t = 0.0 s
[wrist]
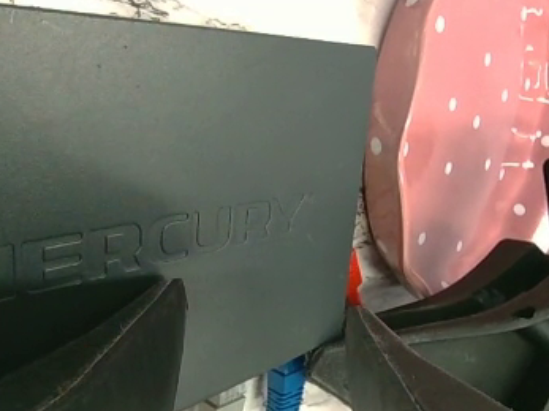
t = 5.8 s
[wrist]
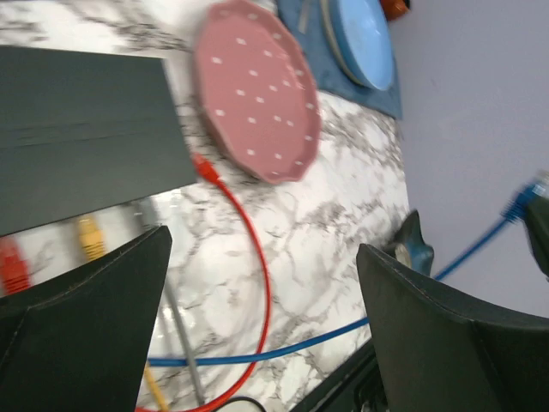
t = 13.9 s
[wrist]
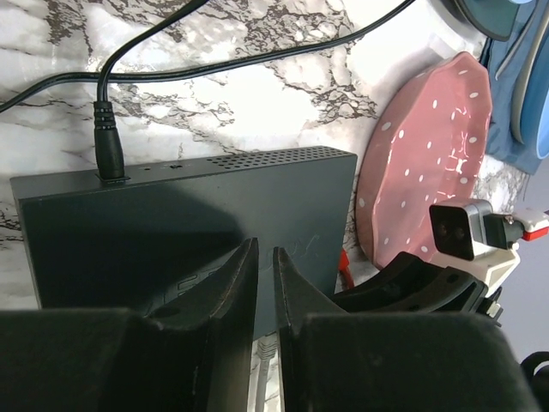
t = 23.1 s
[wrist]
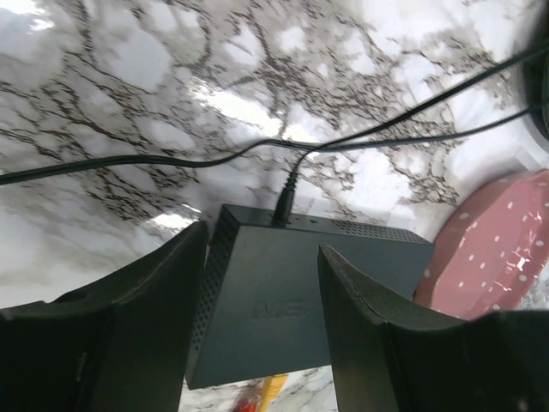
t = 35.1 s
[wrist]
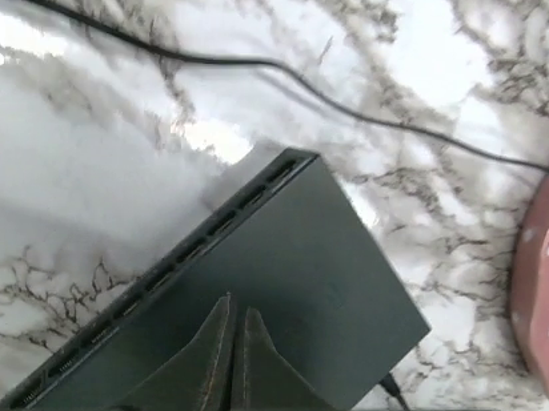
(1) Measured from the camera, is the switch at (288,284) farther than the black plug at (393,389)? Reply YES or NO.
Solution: NO
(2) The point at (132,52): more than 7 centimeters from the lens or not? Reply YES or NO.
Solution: YES
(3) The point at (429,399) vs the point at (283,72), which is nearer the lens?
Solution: The point at (283,72), I think.
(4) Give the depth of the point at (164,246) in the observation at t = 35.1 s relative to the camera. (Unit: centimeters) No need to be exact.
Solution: I'd estimate 19 centimeters.
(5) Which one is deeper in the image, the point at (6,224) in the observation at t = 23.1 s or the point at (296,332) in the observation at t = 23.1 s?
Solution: It's the point at (296,332) in the observation at t = 23.1 s.
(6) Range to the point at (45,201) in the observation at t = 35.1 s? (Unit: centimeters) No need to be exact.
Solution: Its depth is about 17 centimeters.
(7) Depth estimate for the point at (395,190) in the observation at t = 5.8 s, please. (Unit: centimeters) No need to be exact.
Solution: 69 centimeters.
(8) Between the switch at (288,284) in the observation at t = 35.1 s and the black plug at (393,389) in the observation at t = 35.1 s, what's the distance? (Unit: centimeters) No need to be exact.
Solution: About 11 centimeters.
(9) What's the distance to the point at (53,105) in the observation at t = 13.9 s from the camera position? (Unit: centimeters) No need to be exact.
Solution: 11 centimeters from the camera.
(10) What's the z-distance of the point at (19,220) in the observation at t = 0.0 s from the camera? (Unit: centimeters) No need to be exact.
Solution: I'd say 12 centimeters.
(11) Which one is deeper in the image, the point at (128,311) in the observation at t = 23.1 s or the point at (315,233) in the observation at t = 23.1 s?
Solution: That's the point at (315,233) in the observation at t = 23.1 s.
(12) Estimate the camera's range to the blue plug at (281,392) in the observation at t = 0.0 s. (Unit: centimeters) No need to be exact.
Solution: It's 22 centimeters away.
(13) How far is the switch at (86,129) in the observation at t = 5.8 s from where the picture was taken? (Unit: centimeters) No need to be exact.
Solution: Somewhere near 21 centimeters.
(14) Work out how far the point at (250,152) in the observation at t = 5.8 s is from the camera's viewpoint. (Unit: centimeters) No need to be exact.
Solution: Roughly 34 centimeters from the viewpoint.
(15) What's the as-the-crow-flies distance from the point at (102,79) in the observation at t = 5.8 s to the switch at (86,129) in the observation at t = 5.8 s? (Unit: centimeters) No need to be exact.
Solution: About 4 centimeters apart.
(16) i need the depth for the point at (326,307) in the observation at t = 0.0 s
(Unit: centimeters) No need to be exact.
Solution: Close to 21 centimeters.
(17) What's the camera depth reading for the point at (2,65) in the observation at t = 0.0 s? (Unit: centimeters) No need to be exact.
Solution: 11 centimeters, roughly.
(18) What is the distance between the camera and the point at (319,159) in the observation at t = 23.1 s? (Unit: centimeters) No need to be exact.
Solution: Somewhere near 19 centimeters.
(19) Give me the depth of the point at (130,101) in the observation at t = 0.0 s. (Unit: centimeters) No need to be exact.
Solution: It's about 13 centimeters away.
